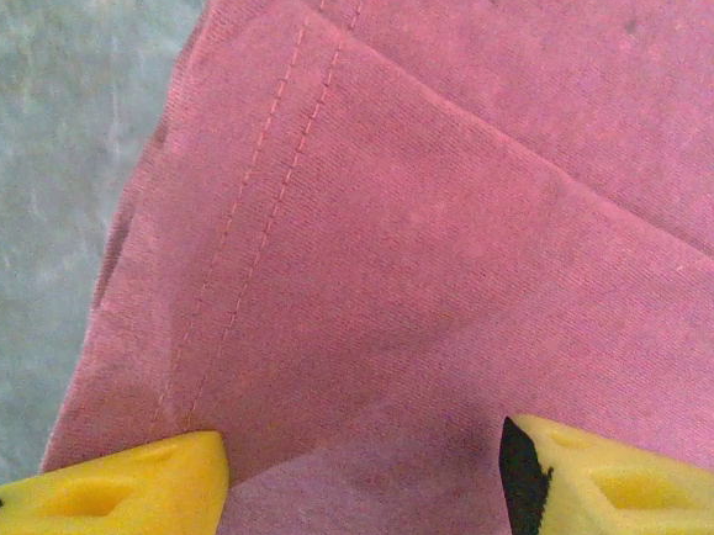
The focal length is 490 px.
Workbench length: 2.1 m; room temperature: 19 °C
is the spot at pixel x=648, y=220 further away than 210mm from cam
Answer yes or no. Answer: No.
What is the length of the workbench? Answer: 2.1 m
depth of the spot at pixel x=301, y=237 Answer: Maybe 91mm.
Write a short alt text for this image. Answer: Yellow gripper fingers are positioned over a folded piece of pink cloth.
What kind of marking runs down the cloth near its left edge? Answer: Two parallel lines of stitching
What's the z-distance of the stitched hem at x=262, y=212 from the camera? Answer: Close to 89mm.
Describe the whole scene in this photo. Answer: A piece of reddish-pink fabric with a fold across it lies on a mottled grey surface, which shows at the left. Two yellow gripper fingers reach in from the bottom corners, and the right one has a black strip along its inner edge.
closer to camera: the spot at pixel x=246, y=179 or the spot at pixel x=582, y=517? Answer: The nearer one is the spot at pixel x=582, y=517.
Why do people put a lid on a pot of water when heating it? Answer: A lid keeps the heat in, so the water boils sooner.
